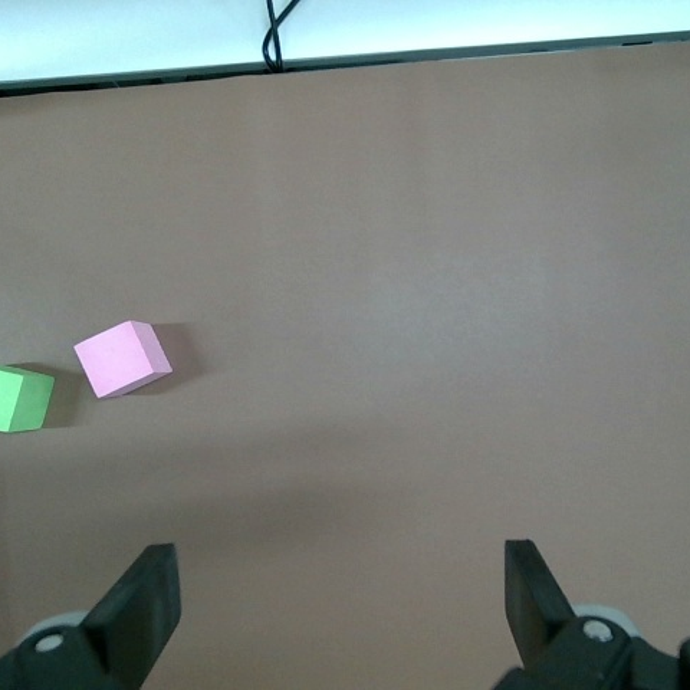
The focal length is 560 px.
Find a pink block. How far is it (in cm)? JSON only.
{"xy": [122, 358], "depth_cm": 56.0}
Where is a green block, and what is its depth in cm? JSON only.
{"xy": [0, 398], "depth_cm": 55.5}
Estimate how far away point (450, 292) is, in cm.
63.0
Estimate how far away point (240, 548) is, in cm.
61.5
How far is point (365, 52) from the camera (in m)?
0.634
